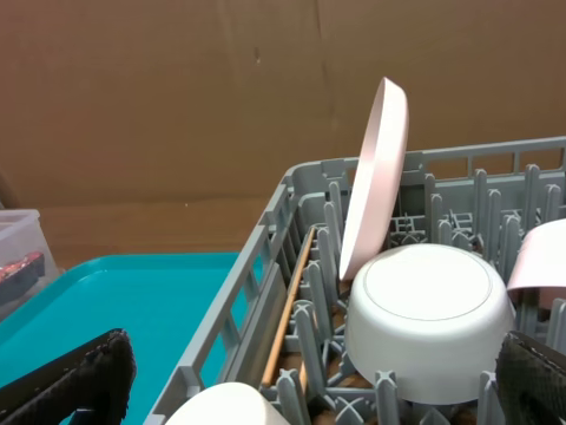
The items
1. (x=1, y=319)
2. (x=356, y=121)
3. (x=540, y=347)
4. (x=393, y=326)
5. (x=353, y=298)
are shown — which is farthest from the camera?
(x=356, y=121)

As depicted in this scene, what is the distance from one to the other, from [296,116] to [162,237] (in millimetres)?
285

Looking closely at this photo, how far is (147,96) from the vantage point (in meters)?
0.673

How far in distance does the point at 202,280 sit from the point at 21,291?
216 mm

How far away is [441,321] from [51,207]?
887mm

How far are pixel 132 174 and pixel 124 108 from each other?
130 millimetres

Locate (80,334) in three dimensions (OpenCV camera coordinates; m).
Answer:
(-0.215, 0.130, 0.425)

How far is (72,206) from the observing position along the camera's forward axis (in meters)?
0.847

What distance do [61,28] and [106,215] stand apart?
32.7cm

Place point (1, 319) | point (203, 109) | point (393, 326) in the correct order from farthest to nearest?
point (203, 109) > point (1, 319) > point (393, 326)

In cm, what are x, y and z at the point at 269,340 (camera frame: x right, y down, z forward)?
(-1.1, 10.7, 32.1)

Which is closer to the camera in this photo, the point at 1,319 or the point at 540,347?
the point at 540,347

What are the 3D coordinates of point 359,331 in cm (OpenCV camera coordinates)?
(4.9, 7.7, 24.4)

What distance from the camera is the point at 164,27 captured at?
60.6 centimetres

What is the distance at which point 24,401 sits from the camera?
0.065 meters

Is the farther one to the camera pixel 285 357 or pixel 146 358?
pixel 146 358

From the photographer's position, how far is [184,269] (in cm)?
50.2

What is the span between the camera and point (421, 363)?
213 mm

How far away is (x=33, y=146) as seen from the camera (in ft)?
2.695

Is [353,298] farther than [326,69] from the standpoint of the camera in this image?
No

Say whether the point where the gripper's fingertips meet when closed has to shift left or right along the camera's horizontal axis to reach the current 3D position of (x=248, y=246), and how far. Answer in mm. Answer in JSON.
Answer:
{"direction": "left", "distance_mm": 36}

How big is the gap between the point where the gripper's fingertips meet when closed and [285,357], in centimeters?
25.5

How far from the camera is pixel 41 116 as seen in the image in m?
0.775

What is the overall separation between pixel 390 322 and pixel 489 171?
1.014 ft

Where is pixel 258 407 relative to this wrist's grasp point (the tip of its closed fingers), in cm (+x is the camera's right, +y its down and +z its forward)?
(-1.8, 5.0, 7.2)

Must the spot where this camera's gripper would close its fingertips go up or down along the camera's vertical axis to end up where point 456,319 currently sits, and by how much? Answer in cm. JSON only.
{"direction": "down", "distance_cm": 2.6}

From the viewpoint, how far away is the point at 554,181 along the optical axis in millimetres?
413
